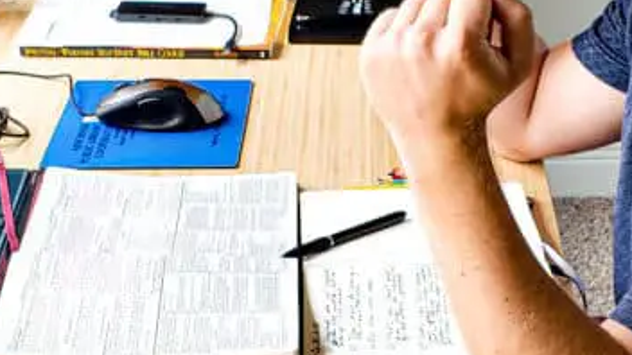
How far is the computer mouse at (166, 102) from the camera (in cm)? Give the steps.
Edge pixels: (93, 112), (226, 111)
Real size across the line of sight ≈ 14.0 cm
Size in the image = √((226 - 93)² + (112 - 111)²) = 133 px
Focal length ≈ 1420 px
Distance = focal length × real size / size in the image = 1420 × 14.0 / 133 = 149.5 cm
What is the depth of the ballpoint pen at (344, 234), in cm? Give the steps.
Edge pixels: (285, 257), (407, 215)
Real size across the line of sight ≈ 11.8 cm
Size in the image = √((407 - 285)² + (257 - 215)²) = 129 px
Distance = focal length × real size / size in the image = 1420 × 11.8 / 129 = 129.9 cm
